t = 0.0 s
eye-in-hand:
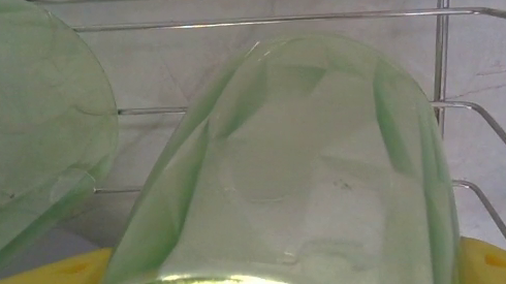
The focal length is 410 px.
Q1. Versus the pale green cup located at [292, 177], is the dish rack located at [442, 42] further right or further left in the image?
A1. Right.

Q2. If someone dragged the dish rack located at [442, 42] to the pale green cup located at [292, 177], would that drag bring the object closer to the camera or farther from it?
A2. Closer.

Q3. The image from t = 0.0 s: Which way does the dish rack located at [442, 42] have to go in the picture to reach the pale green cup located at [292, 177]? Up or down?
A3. Down.

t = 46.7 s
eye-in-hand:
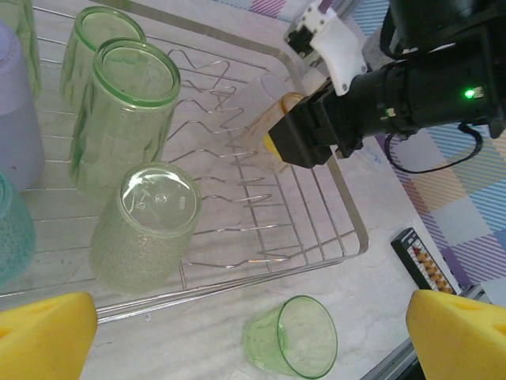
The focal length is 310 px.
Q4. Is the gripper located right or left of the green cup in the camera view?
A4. Left.

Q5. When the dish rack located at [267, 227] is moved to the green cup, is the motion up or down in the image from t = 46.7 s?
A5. Down.

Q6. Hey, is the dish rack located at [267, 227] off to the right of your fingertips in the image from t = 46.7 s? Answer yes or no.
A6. Yes.

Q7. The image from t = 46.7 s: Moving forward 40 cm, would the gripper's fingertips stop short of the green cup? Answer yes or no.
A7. No.

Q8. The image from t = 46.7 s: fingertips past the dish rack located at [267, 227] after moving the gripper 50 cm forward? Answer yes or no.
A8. Yes.

